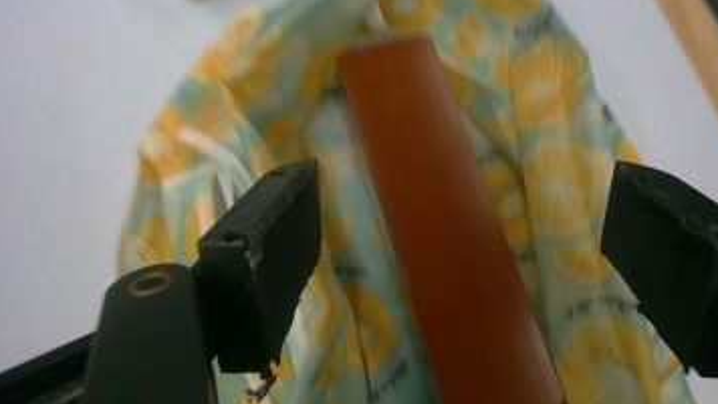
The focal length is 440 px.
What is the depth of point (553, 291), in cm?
19.6
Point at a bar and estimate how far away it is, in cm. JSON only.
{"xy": [446, 261], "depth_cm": 18.3}
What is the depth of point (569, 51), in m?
0.219
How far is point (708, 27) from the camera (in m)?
0.382
